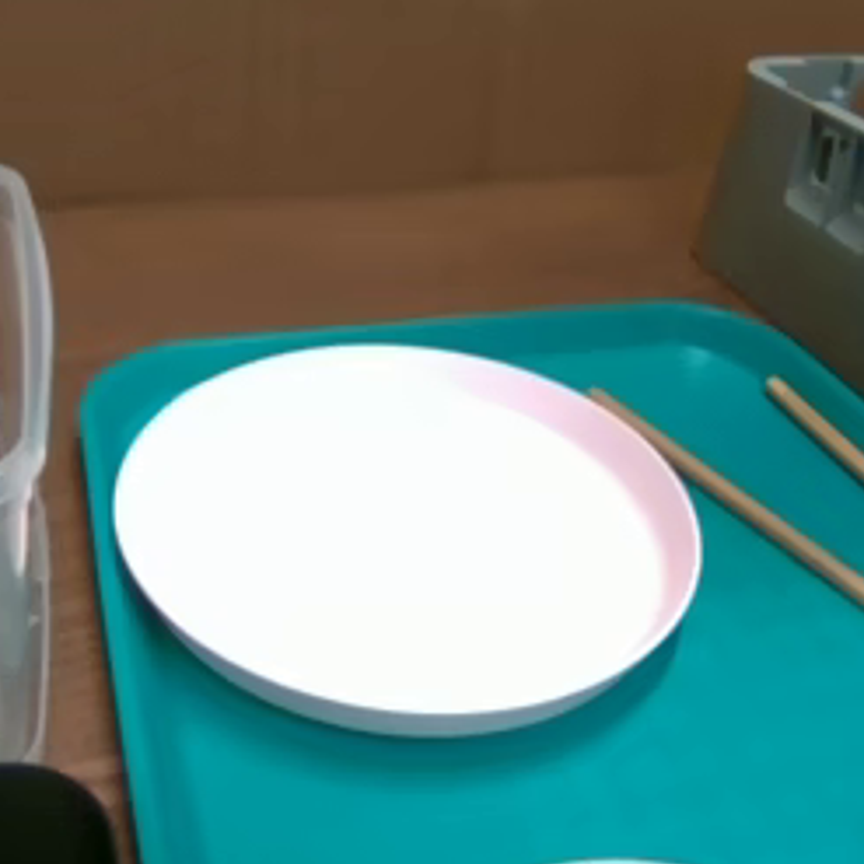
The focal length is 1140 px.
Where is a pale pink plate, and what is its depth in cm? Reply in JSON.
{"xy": [404, 529], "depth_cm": 37.6}
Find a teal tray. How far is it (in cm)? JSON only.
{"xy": [320, 830], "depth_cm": 28.2}
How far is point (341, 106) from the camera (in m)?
0.623
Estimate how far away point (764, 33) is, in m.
0.682
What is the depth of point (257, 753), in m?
0.301
